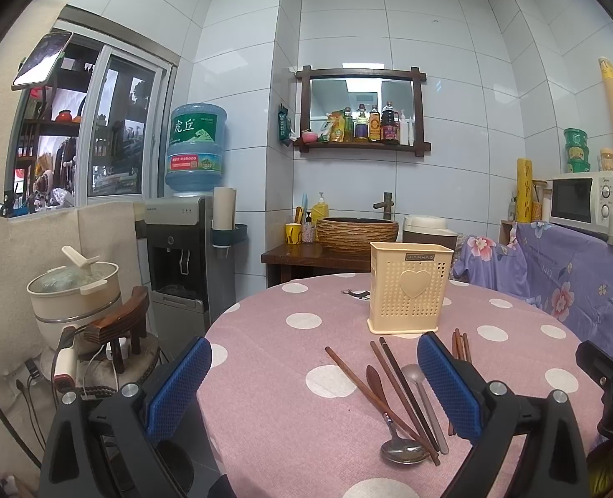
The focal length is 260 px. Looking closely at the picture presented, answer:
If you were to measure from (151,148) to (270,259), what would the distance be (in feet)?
2.63

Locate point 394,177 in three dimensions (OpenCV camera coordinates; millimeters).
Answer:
(495, -410, 1349)

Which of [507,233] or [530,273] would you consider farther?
[507,233]

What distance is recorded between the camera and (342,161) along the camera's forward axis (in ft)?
4.60

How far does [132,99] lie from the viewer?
83.7 cm

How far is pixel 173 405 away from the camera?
6.6 centimetres

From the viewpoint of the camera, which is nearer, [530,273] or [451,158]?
[530,273]

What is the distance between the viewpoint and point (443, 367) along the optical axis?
77 millimetres

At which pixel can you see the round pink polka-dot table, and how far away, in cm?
(271, 400), 26.5 cm

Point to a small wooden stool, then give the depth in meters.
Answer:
[121,321], 0.394 meters

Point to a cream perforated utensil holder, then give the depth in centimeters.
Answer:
(409,286), 40.4 centimeters

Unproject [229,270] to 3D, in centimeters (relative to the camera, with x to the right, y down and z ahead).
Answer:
(-36.4, 9.8, 117.1)

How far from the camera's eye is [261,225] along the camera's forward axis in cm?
114.9

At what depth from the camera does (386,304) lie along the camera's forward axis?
0.41 metres

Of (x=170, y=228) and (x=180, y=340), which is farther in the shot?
(x=180, y=340)

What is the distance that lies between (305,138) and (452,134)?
0.87m

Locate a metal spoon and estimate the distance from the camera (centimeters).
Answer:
[401, 449], 16.1 centimeters

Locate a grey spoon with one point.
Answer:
(418, 375)

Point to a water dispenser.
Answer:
(184,249)

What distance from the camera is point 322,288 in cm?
67.9

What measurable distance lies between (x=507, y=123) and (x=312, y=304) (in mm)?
1637

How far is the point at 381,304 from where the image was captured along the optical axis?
1.367 ft

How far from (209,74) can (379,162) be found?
1078mm
